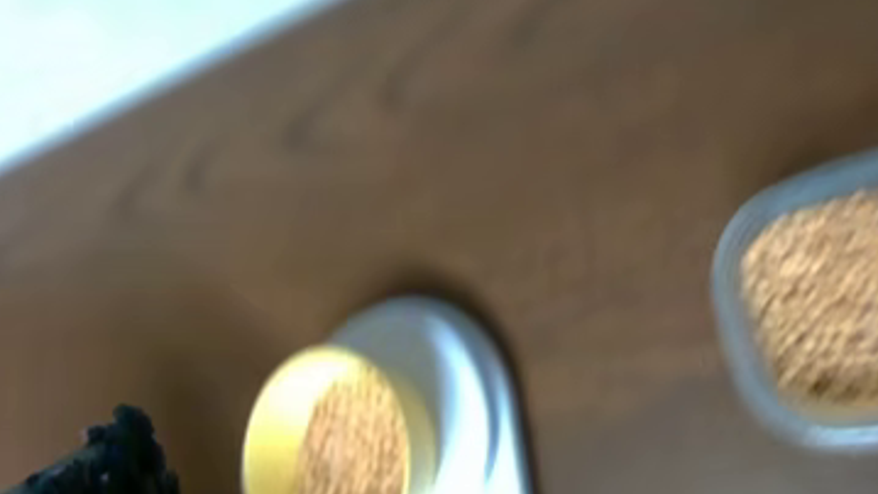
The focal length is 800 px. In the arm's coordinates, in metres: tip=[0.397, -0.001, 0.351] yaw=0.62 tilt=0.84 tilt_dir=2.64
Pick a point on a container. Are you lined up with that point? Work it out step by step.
Container: pixel (822, 426)
Going straight down, the gripper lands at: (822, 440)
Offset right in the picture ≈ 0.001 m
Offset up in the picture ≈ 0.007 m
Picture right, in the arm's axes = (cos(yaw), sin(yaw)) = (cos(0.62), sin(0.62)) = (0.814, 0.581)
Picture up, in the arm's axes = (-sin(yaw), cos(yaw)) = (-0.581, 0.814)
Move = offset right * picture right + offset up * picture up = 0.001 * (0.814, 0.581) + 0.007 * (-0.581, 0.814) = (-0.003, 0.006) m
Goal = tip + move = (0.397, -0.001) + (-0.003, 0.006) = (0.394, 0.005) m
Length of the move = sqrt((-0.003)^2 + 0.006^2) = 0.007 m
Lined up (within 0.02 m)? 0.007 < 0.02, so yes
